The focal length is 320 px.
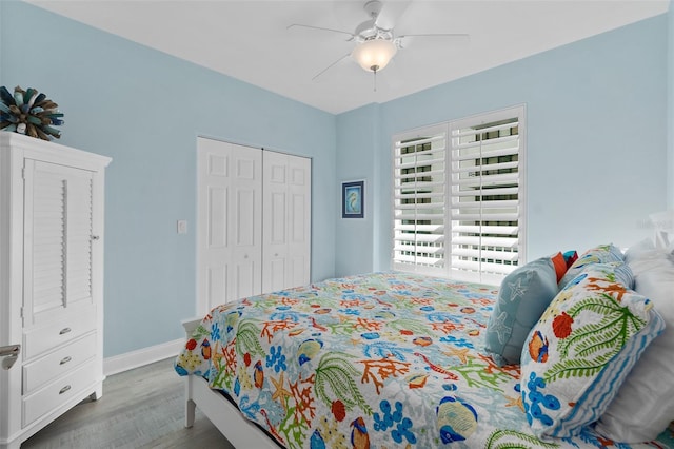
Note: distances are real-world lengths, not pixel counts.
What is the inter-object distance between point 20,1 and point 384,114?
10.8ft

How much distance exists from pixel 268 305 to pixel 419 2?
7.06 ft

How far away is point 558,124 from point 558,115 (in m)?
0.08

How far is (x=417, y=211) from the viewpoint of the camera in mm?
3621

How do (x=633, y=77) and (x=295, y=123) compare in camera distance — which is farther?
(x=295, y=123)

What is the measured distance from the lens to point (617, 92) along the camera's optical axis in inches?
96.1

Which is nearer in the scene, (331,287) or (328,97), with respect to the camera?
(331,287)

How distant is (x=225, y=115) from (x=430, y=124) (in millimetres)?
2194

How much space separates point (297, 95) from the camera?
373 cm

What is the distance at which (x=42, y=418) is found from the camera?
67.1 inches

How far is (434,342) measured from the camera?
4.26ft

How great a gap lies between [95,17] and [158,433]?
2.86 m

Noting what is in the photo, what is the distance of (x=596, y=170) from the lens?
2549 millimetres

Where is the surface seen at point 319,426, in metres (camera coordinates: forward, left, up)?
(1.11, 0.06, -0.70)

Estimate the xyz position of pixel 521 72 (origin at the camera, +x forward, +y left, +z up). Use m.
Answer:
(2.91, -1.69, 1.39)

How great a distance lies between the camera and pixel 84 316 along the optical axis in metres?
2.02

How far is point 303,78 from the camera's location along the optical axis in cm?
328

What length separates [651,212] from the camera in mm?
2318

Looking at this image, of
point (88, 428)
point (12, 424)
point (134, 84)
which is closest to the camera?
point (12, 424)

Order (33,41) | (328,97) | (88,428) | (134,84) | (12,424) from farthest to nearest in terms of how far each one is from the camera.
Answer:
(328,97)
(134,84)
(33,41)
(88,428)
(12,424)

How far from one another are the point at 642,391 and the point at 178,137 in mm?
3298

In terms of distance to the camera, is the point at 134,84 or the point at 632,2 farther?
the point at 134,84

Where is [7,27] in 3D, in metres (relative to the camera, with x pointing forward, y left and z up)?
(2.09, 2.16, 1.29)
